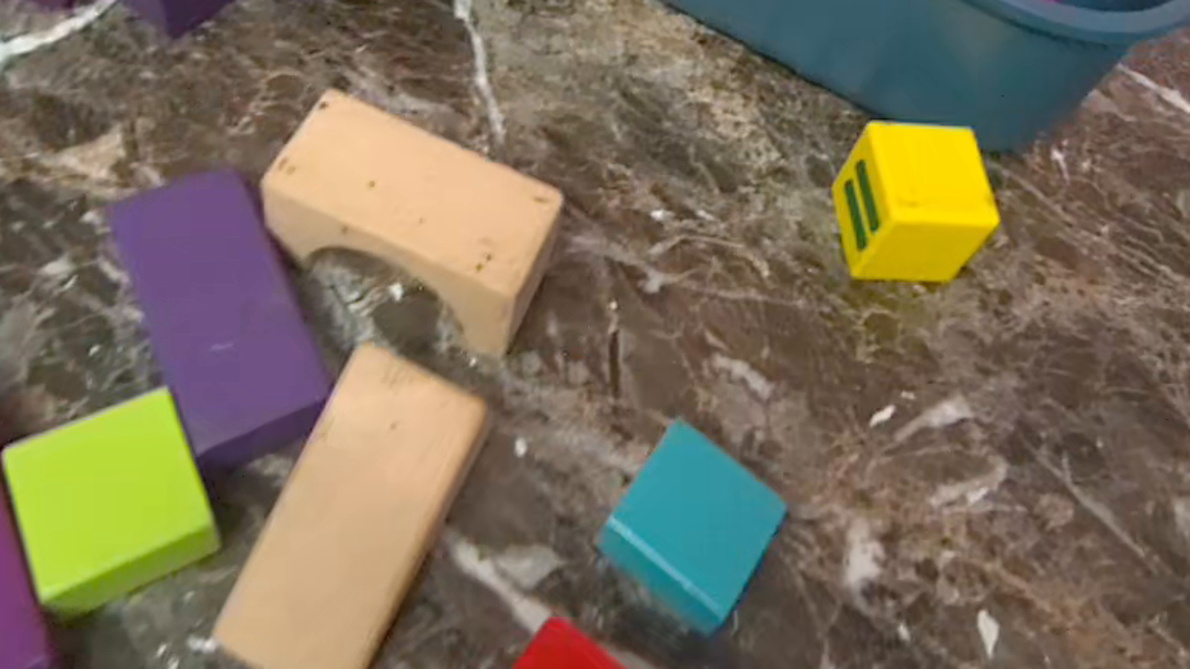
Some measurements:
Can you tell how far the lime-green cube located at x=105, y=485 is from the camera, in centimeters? 19.3 centimeters
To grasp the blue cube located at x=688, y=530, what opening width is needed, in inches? 1.2 inches
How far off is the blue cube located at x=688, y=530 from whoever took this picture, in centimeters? 21.2 centimeters
